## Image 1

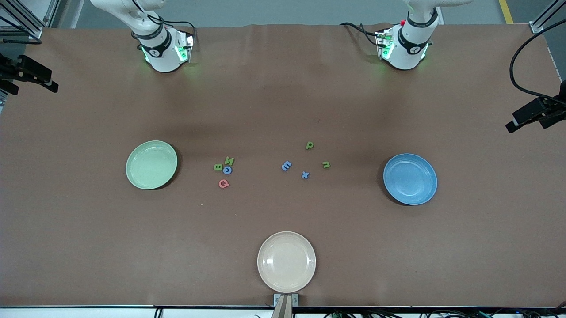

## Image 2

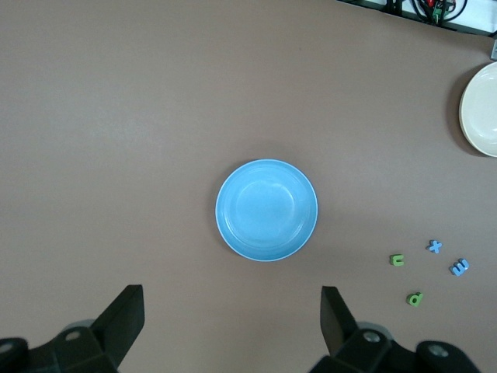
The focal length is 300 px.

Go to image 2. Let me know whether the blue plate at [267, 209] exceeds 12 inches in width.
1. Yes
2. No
2.

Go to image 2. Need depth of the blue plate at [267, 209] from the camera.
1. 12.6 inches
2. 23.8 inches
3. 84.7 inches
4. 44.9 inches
2.

